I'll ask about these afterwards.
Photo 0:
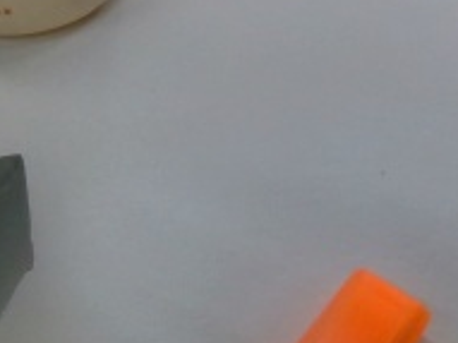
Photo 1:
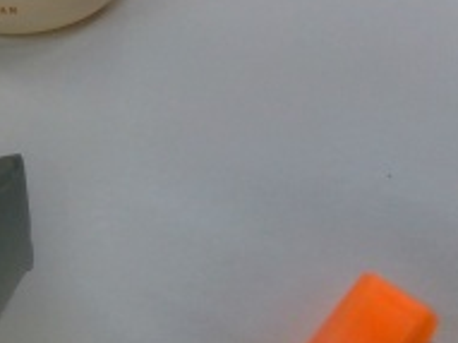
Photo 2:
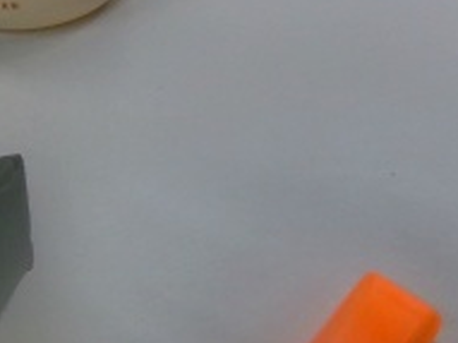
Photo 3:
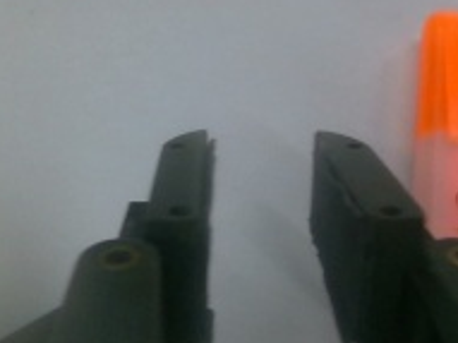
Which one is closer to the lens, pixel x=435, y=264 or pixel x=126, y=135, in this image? pixel x=435, y=264
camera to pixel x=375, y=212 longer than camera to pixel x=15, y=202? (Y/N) N
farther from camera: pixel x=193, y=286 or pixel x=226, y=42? pixel x=226, y=42
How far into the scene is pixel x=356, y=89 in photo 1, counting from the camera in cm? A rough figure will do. 23
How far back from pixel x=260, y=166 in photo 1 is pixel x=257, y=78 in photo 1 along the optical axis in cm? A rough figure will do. 4
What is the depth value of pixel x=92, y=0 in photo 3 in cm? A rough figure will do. 18
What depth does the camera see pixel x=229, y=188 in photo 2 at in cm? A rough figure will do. 19
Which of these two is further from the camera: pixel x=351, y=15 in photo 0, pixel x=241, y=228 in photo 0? pixel x=351, y=15 in photo 0
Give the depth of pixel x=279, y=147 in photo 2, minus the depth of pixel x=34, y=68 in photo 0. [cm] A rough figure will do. -4
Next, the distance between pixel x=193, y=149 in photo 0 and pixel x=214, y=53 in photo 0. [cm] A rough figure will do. 7
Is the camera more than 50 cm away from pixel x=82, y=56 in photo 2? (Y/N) N
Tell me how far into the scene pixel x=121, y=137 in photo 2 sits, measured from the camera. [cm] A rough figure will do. 21
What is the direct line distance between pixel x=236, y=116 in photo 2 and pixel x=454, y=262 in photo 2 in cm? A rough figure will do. 10
